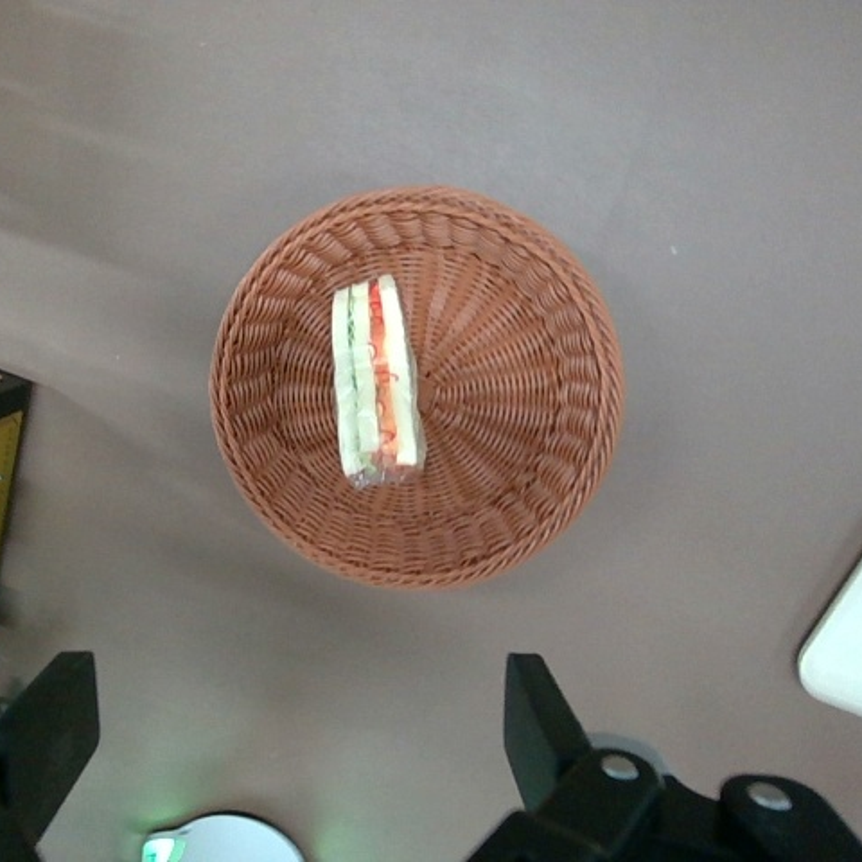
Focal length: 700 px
> Side offset from my fingertips to the sandwich in millimeters?
Right by 24 millimetres
> How much more forward travel do the fingers need to be level with the sandwich in millimeters?
Approximately 302 millimetres
> How much higher or lower than the tool line is the sandwich, as seen by the wrist camera in millimeters?
Up by 44 millimetres
